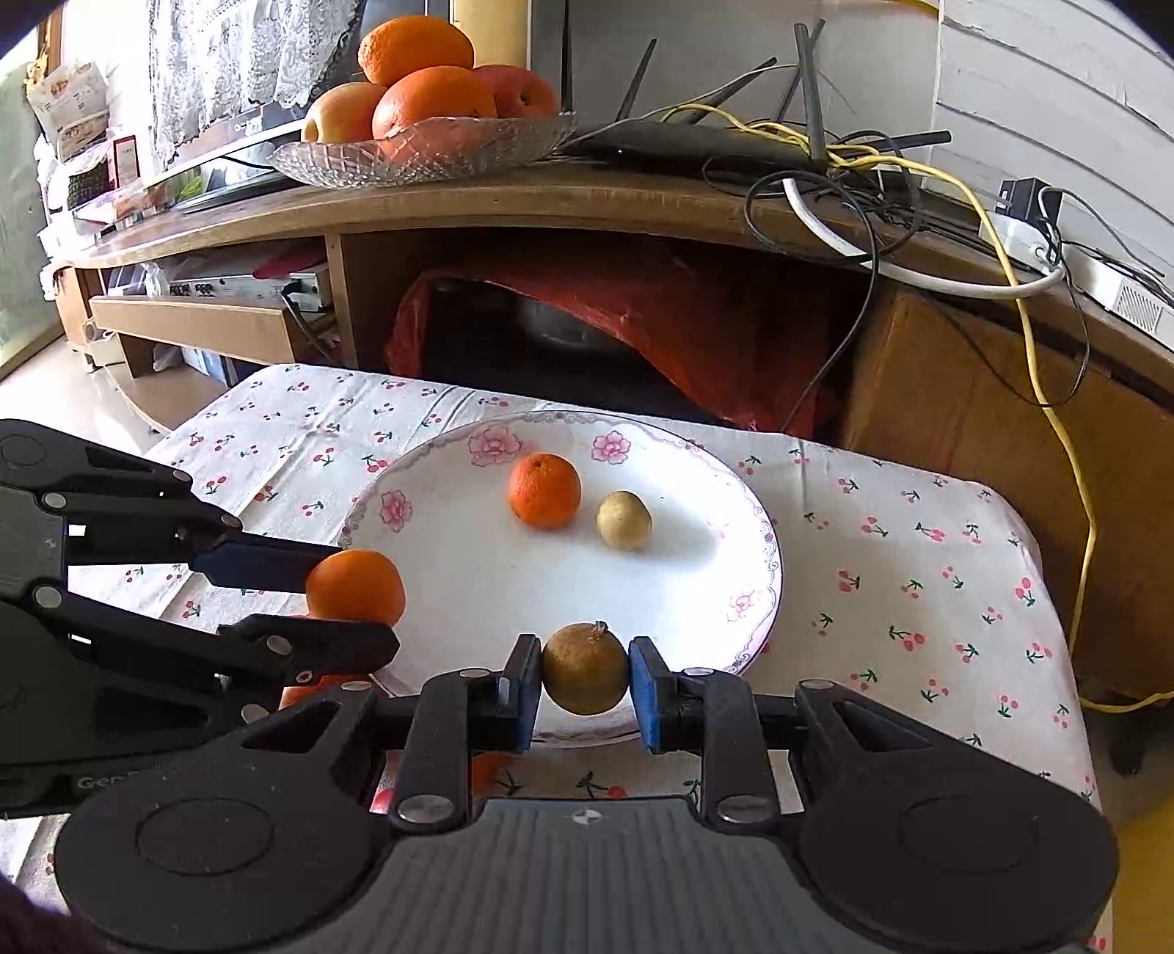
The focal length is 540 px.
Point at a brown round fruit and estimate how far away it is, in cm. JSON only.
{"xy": [585, 660], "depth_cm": 13.4}
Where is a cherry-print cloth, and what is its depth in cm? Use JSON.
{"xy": [915, 597], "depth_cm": 22.6}
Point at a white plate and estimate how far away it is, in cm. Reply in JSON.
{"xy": [483, 577], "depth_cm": 23.0}
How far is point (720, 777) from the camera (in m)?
0.062
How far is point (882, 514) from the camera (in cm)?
26.6
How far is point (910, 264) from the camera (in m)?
0.225
